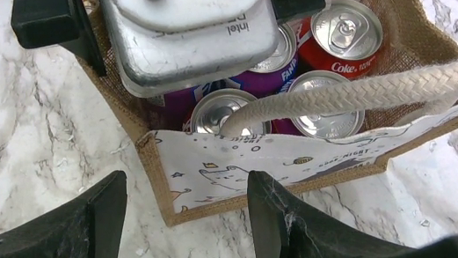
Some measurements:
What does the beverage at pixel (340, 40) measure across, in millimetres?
It measures about 57 millimetres.
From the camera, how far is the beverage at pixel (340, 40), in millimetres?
I'd say 252 millimetres.
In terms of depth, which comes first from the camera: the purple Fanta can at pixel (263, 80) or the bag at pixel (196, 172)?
The bag is nearer the lens.
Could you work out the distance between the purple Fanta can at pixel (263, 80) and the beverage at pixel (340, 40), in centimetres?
Roughly 6.5 centimetres.
